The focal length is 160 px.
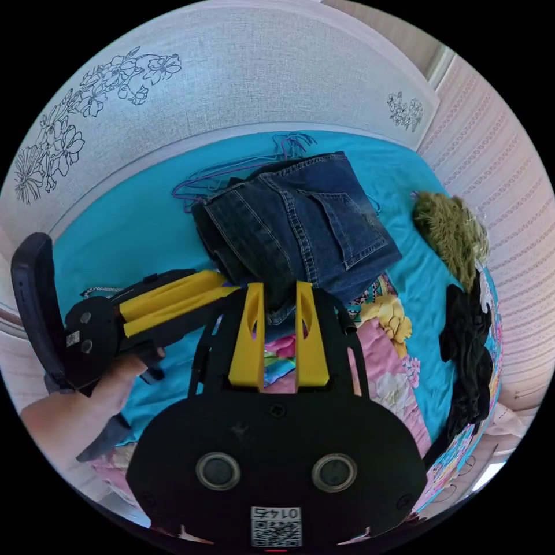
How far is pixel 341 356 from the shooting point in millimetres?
66

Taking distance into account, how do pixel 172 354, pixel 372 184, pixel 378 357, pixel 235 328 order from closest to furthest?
pixel 235 328 < pixel 172 354 < pixel 378 357 < pixel 372 184

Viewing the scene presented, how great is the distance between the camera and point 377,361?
20.1 centimetres

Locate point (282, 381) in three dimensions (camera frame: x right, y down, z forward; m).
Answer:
(0.005, 0.124, 0.183)

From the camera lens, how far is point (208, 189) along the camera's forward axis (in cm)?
23.6

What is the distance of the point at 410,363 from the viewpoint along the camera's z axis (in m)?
0.21

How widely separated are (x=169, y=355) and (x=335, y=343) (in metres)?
0.20

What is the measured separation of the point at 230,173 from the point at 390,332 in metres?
0.39

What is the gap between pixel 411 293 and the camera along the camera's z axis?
0.834ft

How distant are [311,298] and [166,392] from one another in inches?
8.57

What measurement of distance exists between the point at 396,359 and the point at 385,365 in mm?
28

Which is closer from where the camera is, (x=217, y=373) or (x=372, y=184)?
(x=217, y=373)

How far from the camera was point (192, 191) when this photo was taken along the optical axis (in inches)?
9.10

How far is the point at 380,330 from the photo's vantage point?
219mm

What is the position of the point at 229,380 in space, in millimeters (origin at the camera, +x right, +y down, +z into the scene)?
(-21, 41, 59)

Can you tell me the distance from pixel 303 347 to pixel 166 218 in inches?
10.87

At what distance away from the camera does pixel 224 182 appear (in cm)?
24.3

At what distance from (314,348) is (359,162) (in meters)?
0.50

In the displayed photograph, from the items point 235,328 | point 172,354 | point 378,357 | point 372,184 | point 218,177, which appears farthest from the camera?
point 372,184

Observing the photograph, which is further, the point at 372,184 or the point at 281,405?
the point at 372,184

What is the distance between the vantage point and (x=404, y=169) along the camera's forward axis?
0.40 m

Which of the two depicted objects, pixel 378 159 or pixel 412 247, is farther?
pixel 378 159

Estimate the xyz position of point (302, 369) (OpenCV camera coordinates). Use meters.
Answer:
(0.010, 0.037, 0.063)
